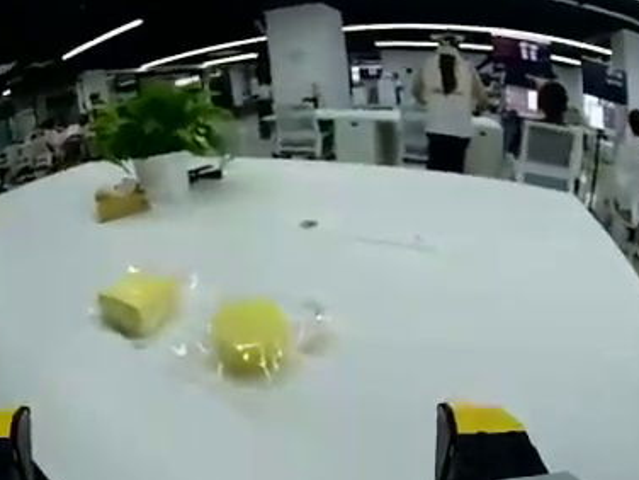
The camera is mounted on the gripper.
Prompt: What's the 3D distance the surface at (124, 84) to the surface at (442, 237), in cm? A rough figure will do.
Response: about 553 centimetres

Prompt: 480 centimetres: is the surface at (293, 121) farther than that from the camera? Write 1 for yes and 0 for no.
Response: 0

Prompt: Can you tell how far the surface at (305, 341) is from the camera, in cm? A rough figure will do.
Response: about 38 centimetres

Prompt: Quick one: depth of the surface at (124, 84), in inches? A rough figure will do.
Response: about 179 inches

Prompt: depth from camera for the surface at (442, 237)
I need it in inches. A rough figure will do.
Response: about 25 inches

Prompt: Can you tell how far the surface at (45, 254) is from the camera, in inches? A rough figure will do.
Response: about 23 inches

